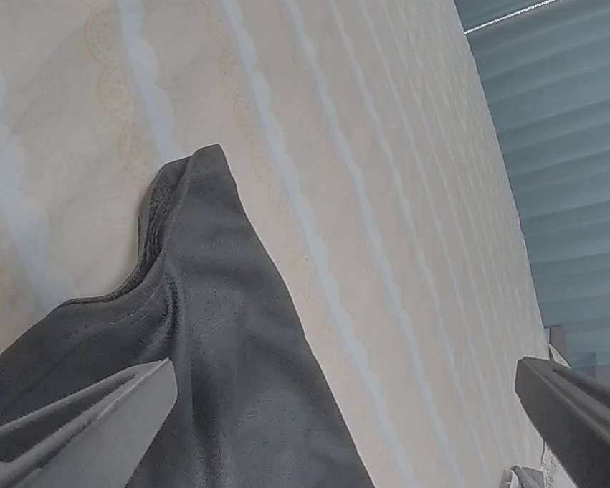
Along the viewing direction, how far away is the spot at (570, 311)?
141.9 cm
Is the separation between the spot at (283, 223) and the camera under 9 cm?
Nope
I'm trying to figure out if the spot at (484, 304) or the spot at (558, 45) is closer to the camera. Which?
The spot at (484, 304)
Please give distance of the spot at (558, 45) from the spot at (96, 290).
150.1 cm
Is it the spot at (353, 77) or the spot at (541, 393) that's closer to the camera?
The spot at (541, 393)
